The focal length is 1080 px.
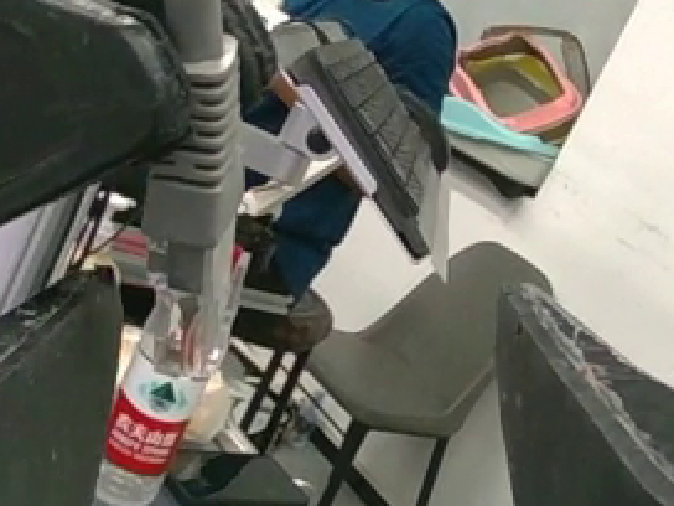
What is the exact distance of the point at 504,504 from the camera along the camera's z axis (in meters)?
2.622

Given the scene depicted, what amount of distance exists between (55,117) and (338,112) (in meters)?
0.558

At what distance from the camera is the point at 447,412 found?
2.590 m

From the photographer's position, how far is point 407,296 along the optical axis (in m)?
2.826

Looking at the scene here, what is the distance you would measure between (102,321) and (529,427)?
57 millimetres

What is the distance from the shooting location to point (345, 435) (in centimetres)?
266.9

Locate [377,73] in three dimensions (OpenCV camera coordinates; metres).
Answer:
(0.031, -0.138, 0.816)

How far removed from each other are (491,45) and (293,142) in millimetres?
2214

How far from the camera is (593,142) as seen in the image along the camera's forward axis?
8.733 feet

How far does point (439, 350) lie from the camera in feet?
8.835

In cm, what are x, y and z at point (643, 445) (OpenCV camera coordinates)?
(2.5, 1.5, 8.8)

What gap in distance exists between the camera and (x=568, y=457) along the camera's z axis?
9.9 cm

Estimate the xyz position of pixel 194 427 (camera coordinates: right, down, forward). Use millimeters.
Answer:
(-124, 151, 951)

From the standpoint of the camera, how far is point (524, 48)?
290.3cm

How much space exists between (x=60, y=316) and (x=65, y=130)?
0.022 meters

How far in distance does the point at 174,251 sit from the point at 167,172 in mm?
10

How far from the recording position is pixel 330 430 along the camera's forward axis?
109.88 inches
